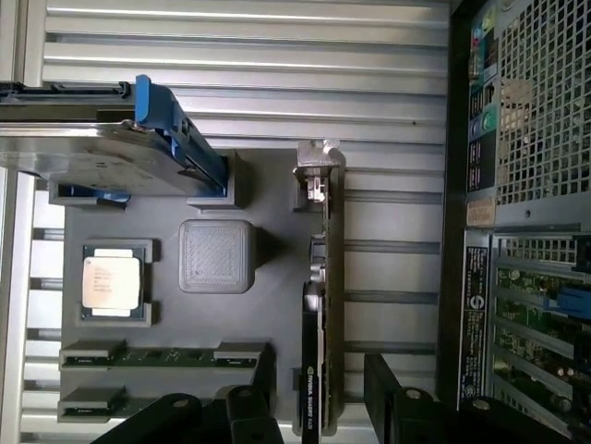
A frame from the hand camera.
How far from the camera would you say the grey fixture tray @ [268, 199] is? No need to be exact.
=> Estimated at 28 centimetres.
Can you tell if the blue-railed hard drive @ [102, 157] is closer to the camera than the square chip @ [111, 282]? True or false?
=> True.
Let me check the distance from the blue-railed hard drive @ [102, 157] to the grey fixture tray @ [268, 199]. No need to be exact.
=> Around 13 centimetres, point to point.
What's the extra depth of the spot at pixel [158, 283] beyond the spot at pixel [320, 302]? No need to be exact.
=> My estimate is 7 centimetres.
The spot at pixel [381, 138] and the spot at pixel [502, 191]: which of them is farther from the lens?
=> The spot at pixel [381, 138] is more distant.
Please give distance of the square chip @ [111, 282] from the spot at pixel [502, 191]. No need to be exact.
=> About 27 centimetres, straight-line.
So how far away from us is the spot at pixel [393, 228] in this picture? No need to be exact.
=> Roughly 28 centimetres from the viewpoint.
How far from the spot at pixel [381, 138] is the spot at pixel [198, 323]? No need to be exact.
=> Roughly 20 centimetres in a straight line.
